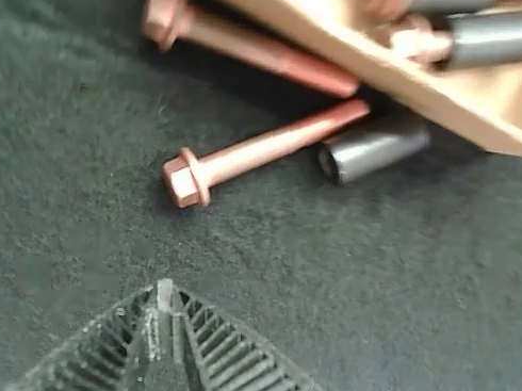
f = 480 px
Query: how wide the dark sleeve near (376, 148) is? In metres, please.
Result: 0.018 m
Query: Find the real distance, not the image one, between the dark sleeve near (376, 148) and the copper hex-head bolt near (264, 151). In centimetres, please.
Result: 4.2 cm
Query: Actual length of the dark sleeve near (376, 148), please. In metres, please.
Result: 0.041 m
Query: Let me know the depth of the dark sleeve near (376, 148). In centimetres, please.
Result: 17.2 cm
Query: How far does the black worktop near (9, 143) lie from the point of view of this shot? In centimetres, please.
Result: 15.2 cm
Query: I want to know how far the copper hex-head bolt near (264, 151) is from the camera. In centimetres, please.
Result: 16.3 cm
